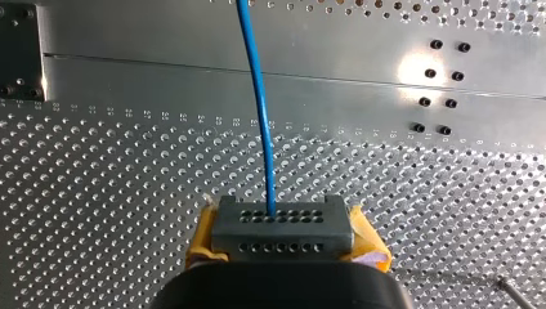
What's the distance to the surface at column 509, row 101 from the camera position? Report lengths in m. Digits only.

0.432

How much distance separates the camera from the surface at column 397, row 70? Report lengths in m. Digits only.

0.421

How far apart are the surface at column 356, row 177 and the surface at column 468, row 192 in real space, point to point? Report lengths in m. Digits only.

0.137

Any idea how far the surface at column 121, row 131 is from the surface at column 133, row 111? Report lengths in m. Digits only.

0.028

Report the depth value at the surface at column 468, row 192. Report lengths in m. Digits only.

0.466

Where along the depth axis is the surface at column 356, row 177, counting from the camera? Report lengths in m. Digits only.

0.459

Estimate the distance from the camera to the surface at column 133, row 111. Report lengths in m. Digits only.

0.434

